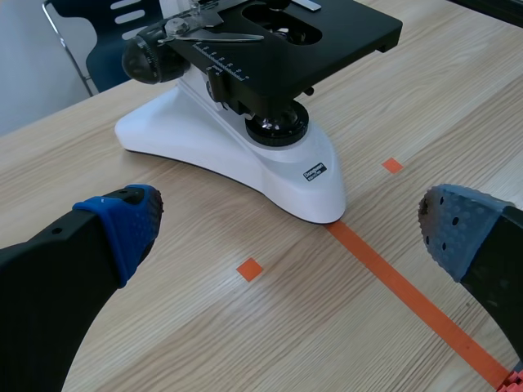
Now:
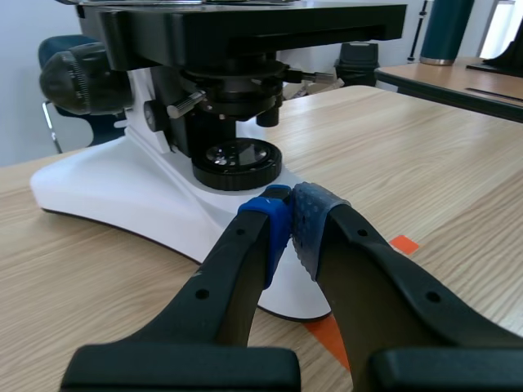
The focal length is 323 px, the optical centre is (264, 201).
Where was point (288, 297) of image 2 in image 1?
[314, 212]
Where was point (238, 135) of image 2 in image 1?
hidden
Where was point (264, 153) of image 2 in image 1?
[296, 116]
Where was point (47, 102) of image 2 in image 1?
[47, 4]
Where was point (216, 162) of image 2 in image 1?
[264, 126]
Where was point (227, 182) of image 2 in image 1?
[274, 142]
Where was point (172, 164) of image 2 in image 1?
[228, 122]
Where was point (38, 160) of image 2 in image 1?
[95, 98]
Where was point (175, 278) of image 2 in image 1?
[238, 198]
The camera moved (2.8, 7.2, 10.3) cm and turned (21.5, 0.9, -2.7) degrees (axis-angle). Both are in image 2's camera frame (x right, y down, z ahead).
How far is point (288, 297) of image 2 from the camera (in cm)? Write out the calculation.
Same point in image 1: (314, 212)
Lens distortion: small
Without the rotation = (314, 212) rotated by (-21.5, -0.9, 2.7) degrees = (309, 343)
Shift in y = 343 - 297 = 46 px
Pixels from centre = 343 - 201 = 142 px
Depth = (focal length * move down - pixels from centre * move ahead) / shift = (323 * 7.2 - 142 * 10.3) / 46 = (2325.6 - 1462.6) / 46 = 863 / 46 = 18.8 cm
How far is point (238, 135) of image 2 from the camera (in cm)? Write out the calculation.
Same point in image 1: hidden, so can't triangulate
Estimated depth: about 27.6 cm
